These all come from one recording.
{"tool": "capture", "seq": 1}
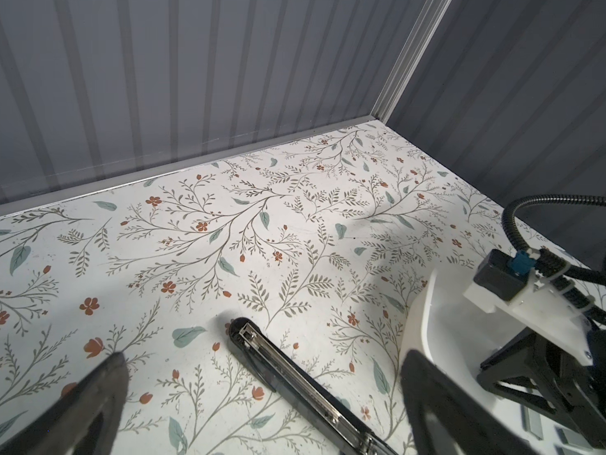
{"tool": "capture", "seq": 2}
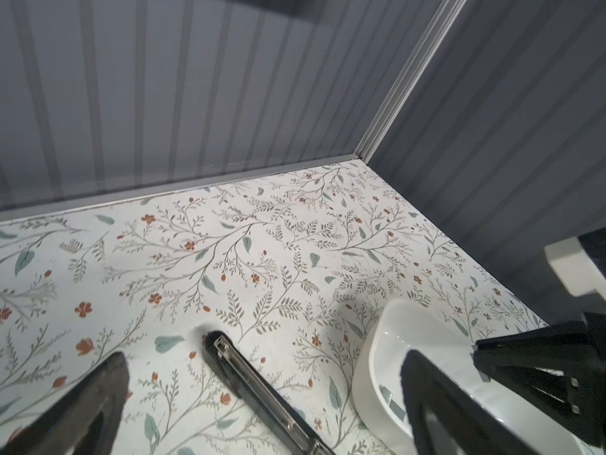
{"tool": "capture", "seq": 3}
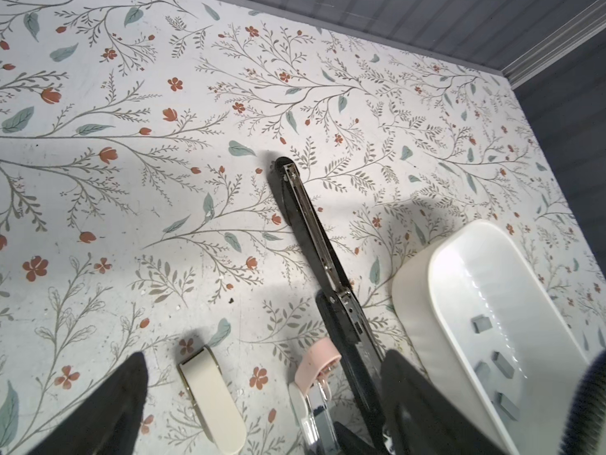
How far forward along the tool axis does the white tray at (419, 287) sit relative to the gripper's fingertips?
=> 146 mm.
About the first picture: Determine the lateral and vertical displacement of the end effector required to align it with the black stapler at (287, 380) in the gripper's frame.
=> 23 mm to the right and 148 mm down.
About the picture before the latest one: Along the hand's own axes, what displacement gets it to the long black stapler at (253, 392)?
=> 8 mm to the left, 194 mm down and 111 mm forward.
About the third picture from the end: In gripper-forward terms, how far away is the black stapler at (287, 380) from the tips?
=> 93 mm.
